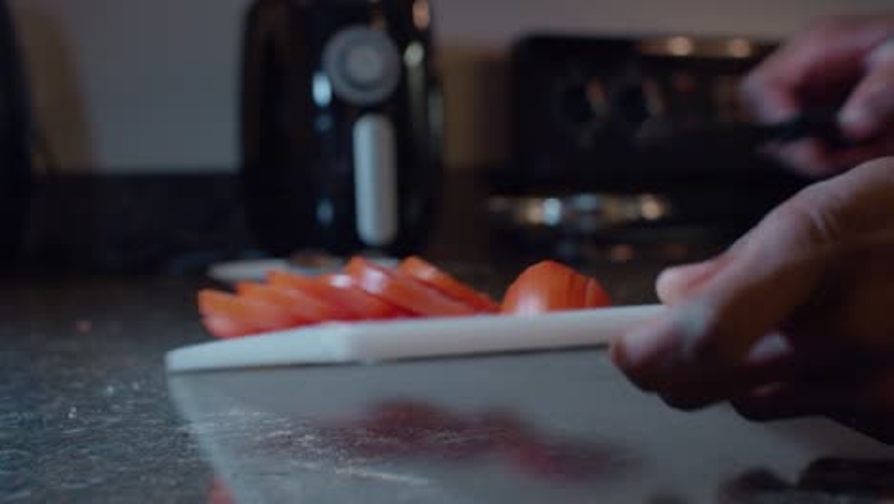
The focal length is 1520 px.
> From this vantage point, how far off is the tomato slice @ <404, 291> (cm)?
67.8 cm
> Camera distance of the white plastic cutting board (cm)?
66.1 cm
